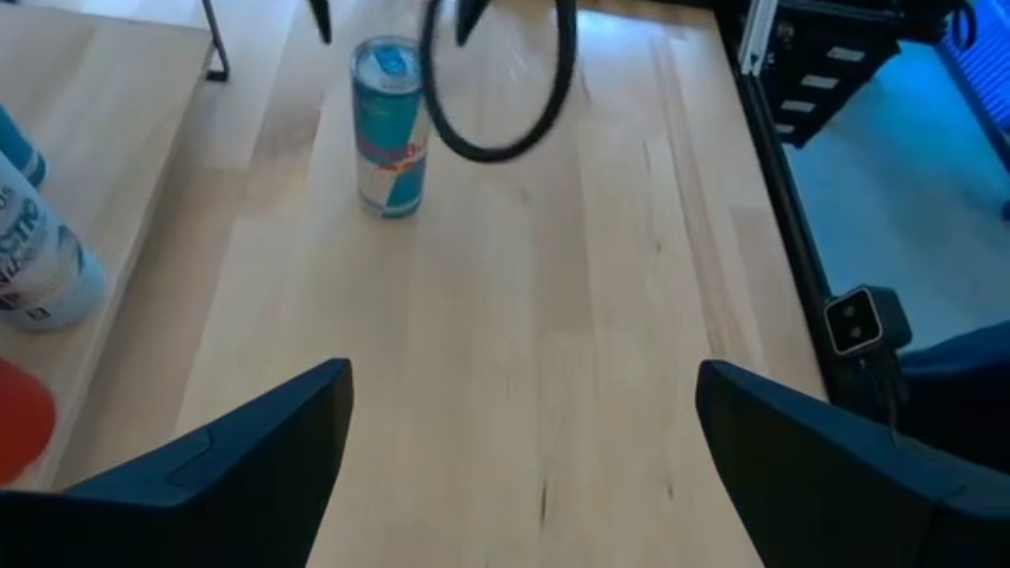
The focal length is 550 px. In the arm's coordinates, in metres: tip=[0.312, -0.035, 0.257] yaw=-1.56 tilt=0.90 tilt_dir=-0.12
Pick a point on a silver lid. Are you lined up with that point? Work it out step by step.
Silver lid: pixel (387, 56)
Going straight down, the gripper lands at: (424, 536)
Offset right in the image ≈ -0.044 m
Offset up in the image ≈ 0.258 m
Image right, in the arm's axes = (cos(yaw), sin(yaw)) = (cos(-1.56), sin(-1.56)) = (0.011, -1.000)
Image up, in the arm's axes = (-sin(yaw), cos(yaw)) = (1.000, 0.011)
Move = offset right × image right + offset up × image up = -0.044 × (0.011, -1.000) + 0.258 × (1.000, 0.011) = (0.258, 0.047) m
Target = tip + move = (0.312, -0.035) + (0.258, 0.047) = (0.570, 0.012) m
Length of the move = √(0.258² + 0.047²) = 0.262 m
Lined up (within 0.02 m)? 0.262 ≥ 0.02, so no
